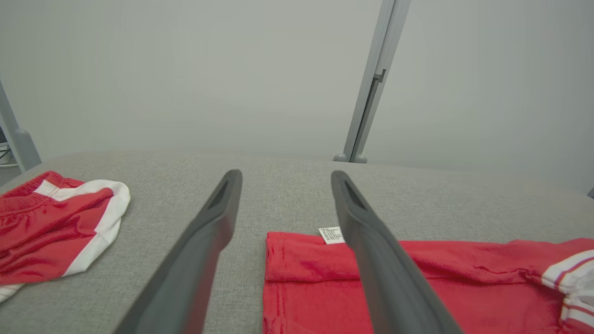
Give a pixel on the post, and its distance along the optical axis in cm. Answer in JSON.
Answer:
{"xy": [370, 92], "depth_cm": 66.5}

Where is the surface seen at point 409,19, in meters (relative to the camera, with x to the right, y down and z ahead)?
(0.275, -0.362, 0.561)

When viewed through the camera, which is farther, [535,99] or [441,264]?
[535,99]

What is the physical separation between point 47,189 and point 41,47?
0.56m

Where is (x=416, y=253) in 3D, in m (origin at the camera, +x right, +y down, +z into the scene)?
(0.116, 0.085, 0.229)

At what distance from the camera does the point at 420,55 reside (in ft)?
1.99

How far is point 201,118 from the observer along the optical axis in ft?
2.15

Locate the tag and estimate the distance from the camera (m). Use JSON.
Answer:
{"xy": [331, 234], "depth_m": 0.256}

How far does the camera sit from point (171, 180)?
0.32 m

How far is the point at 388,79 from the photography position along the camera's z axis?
636 mm

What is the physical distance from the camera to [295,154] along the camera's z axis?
732 millimetres

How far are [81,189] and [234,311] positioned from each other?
0.23 metres

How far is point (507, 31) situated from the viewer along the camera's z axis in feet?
1.92

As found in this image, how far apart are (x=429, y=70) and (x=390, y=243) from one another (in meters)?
0.71

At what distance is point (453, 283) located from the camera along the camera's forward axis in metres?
0.22

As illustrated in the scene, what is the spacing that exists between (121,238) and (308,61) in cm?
54.3

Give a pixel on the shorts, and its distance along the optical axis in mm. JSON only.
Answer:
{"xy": [45, 226], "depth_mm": 196}

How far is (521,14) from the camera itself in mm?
563

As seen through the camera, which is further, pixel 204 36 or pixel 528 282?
pixel 204 36

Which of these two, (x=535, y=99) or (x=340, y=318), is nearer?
(x=340, y=318)
